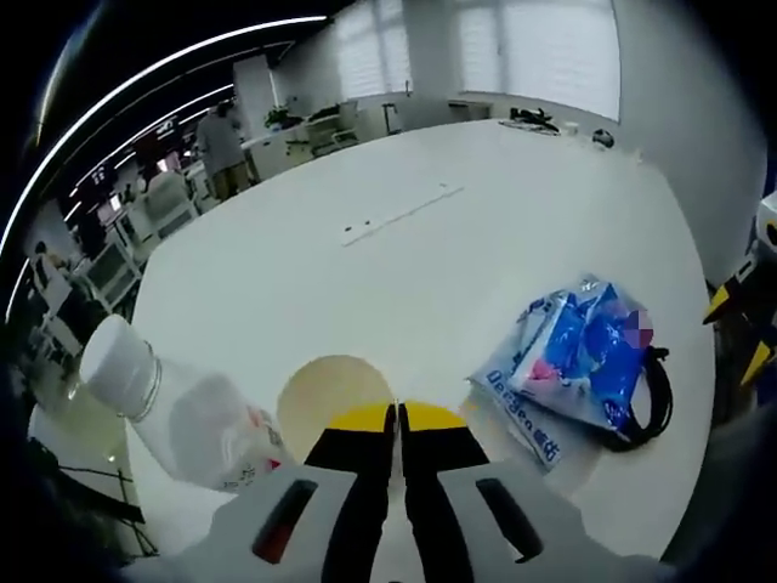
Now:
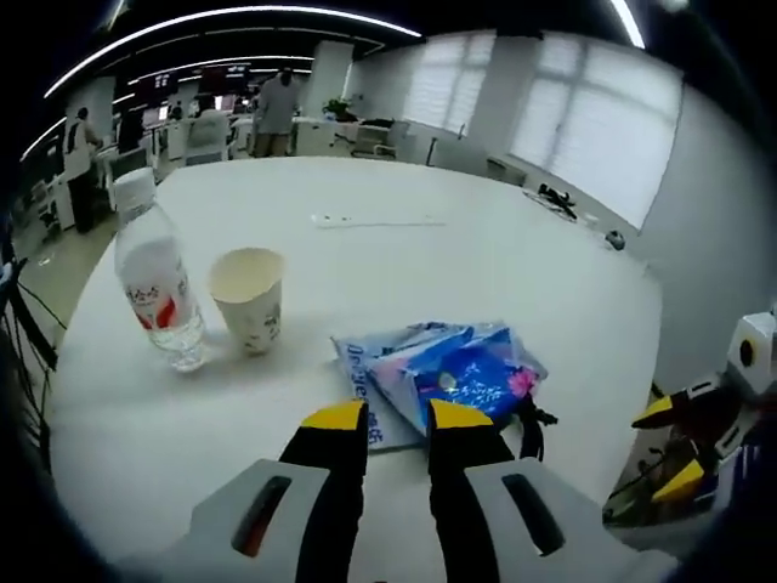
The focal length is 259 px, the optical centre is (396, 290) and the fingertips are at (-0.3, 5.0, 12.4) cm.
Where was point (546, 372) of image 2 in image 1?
[645, 308]
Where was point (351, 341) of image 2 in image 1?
[486, 370]
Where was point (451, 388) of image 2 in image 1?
[594, 366]
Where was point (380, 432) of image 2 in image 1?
[553, 444]
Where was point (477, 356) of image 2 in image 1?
[603, 325]
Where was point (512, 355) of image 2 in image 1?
[622, 308]
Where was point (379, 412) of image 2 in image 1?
[545, 426]
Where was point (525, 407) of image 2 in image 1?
[647, 353]
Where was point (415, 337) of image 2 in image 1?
[528, 327]
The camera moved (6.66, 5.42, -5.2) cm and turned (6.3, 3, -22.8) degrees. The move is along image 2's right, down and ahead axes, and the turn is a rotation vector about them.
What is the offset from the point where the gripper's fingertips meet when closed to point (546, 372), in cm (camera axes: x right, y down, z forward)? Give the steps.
Same point in image 1: (645, 308)
Lens distortion: too large to triangulate
Depth by eye ≈ 23.9 cm
Right of the camera ≈ 16.5 cm
Down from the camera ≈ 9.0 cm
From the fingertips = (right, down, depth) - fingertips = (16.5, 9.0, 23.9) - (-0.3, 5.0, 12.4) = (16.8, 4.0, 11.5) cm
Between the fingers? no
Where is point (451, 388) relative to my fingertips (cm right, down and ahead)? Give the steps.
Same point in image 1: (594, 366)
Lens distortion: too large to triangulate
Depth by eye ≈ 19.7 cm
Right of the camera ≈ 4.4 cm
Down from the camera ≈ 7.9 cm
From the fingertips = (right, down, depth) - fingertips = (4.4, 7.9, 19.7) - (-0.3, 5.0, 12.4) = (4.7, 2.9, 7.3) cm
Between the fingers? no
